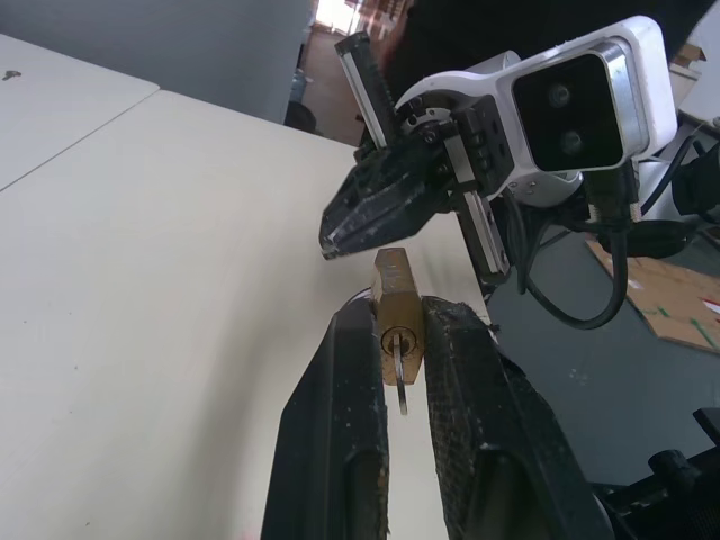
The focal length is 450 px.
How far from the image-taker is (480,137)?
0.169 metres

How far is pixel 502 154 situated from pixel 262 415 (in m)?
0.173

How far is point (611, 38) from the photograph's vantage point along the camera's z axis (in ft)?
0.454

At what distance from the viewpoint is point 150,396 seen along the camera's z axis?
0.223 m

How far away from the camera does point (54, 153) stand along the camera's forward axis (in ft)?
1.240

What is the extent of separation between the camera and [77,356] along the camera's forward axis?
228 mm

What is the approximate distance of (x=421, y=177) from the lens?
0.170 meters

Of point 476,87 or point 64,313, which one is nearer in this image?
point 476,87

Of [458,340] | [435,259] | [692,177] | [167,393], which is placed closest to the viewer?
[458,340]

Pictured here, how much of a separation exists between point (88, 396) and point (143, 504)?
62 mm

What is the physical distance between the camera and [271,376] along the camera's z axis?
257mm

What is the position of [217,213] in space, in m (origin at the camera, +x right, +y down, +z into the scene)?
(-0.121, -0.052, 0.377)

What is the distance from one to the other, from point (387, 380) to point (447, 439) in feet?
0.096

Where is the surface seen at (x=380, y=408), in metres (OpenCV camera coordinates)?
(0.003, 0.020, 0.065)

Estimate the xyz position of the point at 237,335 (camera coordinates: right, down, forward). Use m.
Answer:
(-0.075, 0.038, 0.273)

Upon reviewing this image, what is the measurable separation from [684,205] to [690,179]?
17mm

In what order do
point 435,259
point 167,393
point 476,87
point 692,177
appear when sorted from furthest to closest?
point 435,259 → point 692,177 → point 167,393 → point 476,87

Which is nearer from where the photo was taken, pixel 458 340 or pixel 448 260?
pixel 458 340

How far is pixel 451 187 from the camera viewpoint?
185 mm

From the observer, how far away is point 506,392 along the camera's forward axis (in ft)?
0.218

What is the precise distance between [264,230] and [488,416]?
33.6 centimetres
